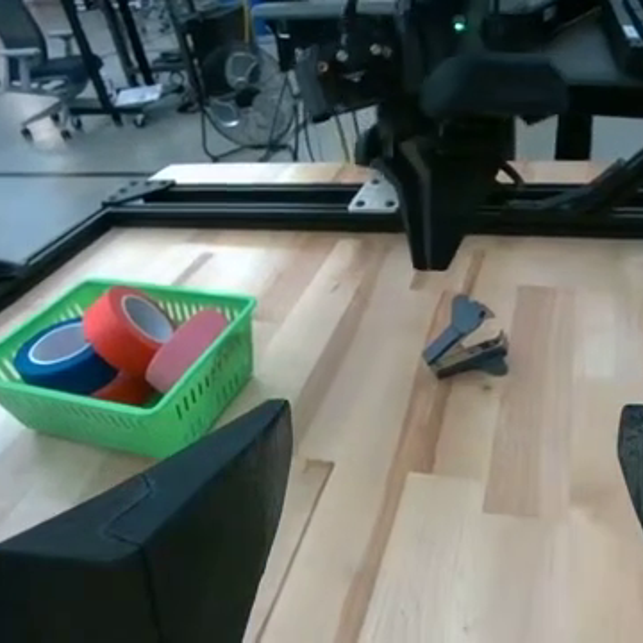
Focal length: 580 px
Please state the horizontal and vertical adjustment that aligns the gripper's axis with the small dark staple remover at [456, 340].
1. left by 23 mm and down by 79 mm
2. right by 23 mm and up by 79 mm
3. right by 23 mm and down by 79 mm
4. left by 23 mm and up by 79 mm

3

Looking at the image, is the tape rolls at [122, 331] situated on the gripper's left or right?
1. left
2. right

1

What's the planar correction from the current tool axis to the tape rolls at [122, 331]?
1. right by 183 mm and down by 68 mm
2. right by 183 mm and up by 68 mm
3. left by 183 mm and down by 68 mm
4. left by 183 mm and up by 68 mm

3

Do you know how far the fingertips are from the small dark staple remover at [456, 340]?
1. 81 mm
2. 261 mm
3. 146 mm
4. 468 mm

2

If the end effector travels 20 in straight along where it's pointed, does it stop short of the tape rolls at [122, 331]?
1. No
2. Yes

1

